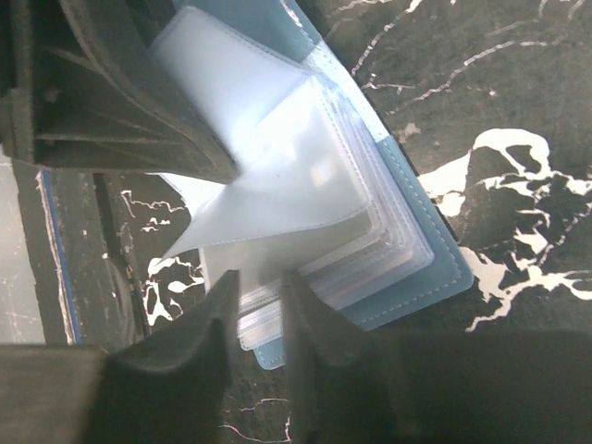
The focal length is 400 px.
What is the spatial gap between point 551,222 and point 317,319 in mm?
78

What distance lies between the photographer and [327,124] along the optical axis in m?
0.154

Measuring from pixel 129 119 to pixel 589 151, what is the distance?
0.141 metres

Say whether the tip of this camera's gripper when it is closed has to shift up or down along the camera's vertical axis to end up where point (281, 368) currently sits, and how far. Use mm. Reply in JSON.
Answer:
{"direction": "down", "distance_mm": 47}

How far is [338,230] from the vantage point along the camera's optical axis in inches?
6.01

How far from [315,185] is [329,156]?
1.2 cm

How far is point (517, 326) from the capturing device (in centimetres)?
12.9

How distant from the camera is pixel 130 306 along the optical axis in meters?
0.255

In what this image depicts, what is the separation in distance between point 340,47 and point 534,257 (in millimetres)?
99

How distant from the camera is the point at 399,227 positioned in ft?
0.474

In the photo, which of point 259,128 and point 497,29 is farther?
point 259,128

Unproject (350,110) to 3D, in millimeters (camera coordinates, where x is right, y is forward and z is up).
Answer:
(20, 152, 42)

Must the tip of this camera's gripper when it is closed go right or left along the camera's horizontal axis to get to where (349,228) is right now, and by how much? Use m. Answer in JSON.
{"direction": "right", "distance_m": 0.033}

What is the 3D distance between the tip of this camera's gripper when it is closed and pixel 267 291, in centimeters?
1.5

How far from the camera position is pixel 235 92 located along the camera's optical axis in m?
0.143

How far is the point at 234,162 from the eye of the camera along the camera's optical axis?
0.174 m

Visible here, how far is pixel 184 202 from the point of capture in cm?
21.0

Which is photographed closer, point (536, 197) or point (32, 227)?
point (536, 197)

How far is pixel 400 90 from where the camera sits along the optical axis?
0.143 meters

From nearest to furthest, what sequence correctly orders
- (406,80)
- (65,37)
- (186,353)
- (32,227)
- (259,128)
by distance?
(186,353) < (65,37) < (406,80) < (259,128) < (32,227)

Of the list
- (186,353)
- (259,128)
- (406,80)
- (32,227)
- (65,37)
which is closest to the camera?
(186,353)

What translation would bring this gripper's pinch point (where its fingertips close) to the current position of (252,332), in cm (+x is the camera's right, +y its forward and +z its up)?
(-0.5, 2.1, -2.7)

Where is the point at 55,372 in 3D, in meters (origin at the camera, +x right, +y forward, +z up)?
(-0.019, 0.030, -0.012)

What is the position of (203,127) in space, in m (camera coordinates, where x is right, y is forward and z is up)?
(-0.034, 0.145, 0.035)

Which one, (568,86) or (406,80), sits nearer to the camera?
(568,86)

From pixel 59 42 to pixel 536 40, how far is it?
132 millimetres

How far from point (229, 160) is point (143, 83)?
6.1 centimetres
